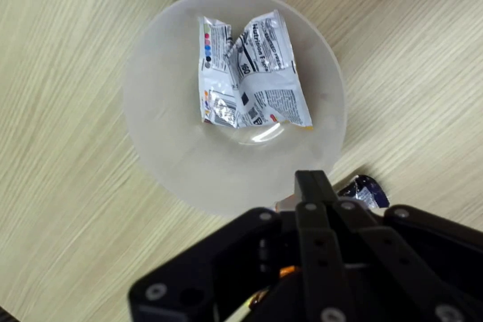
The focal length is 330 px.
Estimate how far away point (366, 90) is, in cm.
33.4
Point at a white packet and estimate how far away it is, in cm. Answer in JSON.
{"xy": [271, 103], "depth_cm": 33.3}
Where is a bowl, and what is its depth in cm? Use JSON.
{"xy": [225, 167], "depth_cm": 37.8}
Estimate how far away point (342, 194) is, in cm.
35.9
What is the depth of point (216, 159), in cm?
38.1
